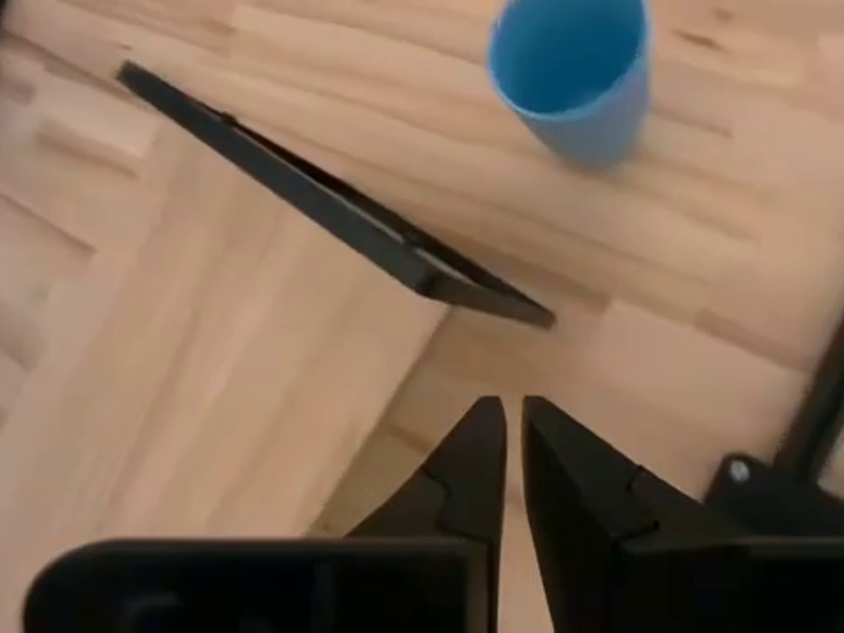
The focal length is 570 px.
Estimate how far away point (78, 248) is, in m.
0.535
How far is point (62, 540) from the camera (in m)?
0.302
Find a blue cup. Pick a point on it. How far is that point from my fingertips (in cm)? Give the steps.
Where the fingertips would meet: at (521, 416), depth ≈ 10.9 cm
Blue cup: at (572, 71), depth ≈ 35.0 cm
Forward = object depth - fingertip depth = 35.0 - 10.9 = 24.1 cm
Right of the fingertips ≈ 5.5 cm
Down from the fingertips ≈ -17.2 cm
Distance = √(forward² + right² + down²) = √(24.1² + 5.5² + (-17.2)²) = 30.1 cm
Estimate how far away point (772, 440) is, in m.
0.313
